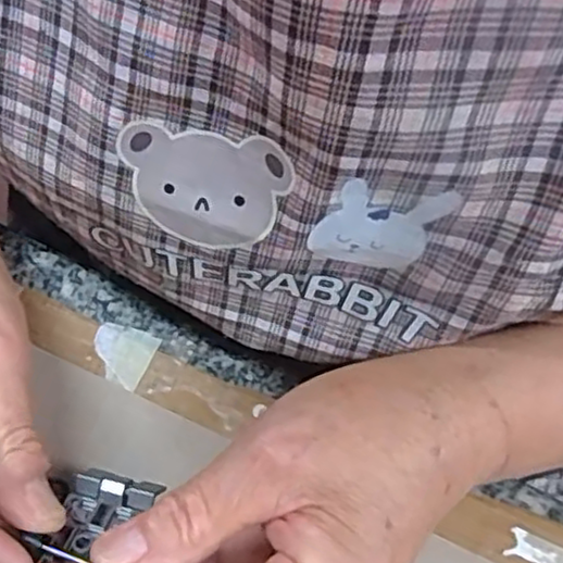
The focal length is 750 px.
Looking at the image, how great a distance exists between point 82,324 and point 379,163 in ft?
0.479

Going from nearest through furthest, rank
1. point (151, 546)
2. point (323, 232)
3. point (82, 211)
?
point (151, 546) < point (323, 232) < point (82, 211)

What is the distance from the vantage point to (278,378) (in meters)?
0.291

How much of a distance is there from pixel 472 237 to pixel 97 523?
0.137m

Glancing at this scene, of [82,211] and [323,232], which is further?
[82,211]

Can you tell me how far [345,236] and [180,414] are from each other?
0.317ft

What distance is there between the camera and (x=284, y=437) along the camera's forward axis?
0.203 metres

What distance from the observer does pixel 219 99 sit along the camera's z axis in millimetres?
209

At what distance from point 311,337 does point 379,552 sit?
8.6 centimetres

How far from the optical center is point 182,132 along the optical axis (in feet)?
0.717

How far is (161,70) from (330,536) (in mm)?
131

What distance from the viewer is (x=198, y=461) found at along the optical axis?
0.875ft

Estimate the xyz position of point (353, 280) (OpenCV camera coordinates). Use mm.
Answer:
(22, 1, 246)

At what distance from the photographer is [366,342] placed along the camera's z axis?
0.847 ft

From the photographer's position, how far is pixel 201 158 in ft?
0.726

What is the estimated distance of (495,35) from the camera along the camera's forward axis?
0.601ft

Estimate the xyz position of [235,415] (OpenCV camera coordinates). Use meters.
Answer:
(-0.017, 0.051, 0.279)

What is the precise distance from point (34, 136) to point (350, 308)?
0.116 m

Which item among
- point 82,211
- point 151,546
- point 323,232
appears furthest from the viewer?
point 82,211

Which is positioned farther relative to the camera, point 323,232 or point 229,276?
point 229,276

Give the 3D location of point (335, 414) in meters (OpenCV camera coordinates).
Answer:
(0.014, 0.037, 0.211)

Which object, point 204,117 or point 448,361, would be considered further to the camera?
point 448,361

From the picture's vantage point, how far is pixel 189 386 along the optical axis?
11.17 inches
